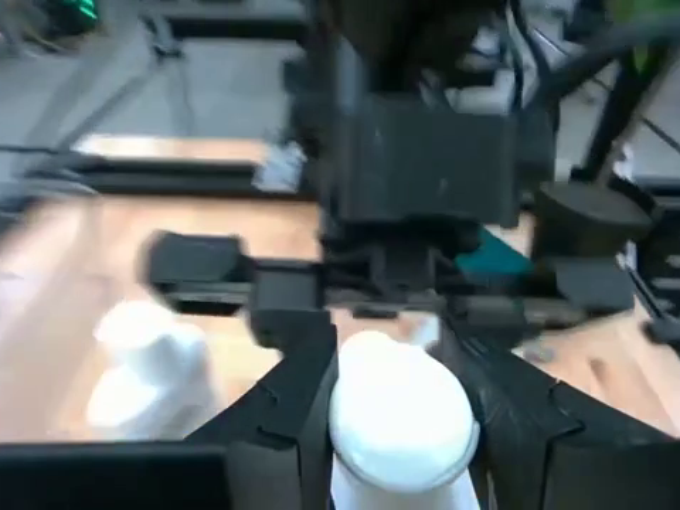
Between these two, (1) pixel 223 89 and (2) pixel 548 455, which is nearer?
(2) pixel 548 455

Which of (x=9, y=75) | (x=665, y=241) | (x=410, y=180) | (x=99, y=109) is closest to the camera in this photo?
(x=410, y=180)

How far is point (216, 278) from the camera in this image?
156 millimetres

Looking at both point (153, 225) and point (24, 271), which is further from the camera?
point (153, 225)

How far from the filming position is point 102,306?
0.45 meters

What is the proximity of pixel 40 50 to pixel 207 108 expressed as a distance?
2.03 m

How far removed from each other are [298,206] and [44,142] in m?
2.65

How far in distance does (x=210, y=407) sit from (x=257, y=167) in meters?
0.47

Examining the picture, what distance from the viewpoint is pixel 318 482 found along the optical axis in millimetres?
74

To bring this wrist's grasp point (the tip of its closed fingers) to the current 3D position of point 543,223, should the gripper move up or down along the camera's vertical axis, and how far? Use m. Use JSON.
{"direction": "up", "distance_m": 0.054}

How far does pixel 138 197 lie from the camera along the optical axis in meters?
0.61

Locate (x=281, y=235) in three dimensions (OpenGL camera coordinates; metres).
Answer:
(-0.070, 0.023, -0.553)

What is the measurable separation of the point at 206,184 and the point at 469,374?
0.57 meters

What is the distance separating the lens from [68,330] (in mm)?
425

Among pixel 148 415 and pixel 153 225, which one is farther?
pixel 153 225

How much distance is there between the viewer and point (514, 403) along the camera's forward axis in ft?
0.22

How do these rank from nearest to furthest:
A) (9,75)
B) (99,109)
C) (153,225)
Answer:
(153,225)
(99,109)
(9,75)

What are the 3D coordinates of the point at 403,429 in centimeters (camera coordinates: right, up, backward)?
(1.1, -3.0, -7.7)

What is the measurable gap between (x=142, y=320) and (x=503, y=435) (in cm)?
16.9

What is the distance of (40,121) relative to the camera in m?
2.86

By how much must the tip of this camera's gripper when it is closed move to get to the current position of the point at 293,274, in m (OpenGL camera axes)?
(-0.028, 0.013, -0.058)

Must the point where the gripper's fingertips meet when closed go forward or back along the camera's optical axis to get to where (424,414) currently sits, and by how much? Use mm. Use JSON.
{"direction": "back", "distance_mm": 30}

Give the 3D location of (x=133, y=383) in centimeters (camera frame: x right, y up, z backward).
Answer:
(-9.3, -5.8, -20.5)

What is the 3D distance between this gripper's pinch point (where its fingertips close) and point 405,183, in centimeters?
4.1

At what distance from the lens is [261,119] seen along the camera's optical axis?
2.90 meters

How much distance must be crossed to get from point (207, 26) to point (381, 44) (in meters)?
0.91

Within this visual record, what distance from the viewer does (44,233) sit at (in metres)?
0.54
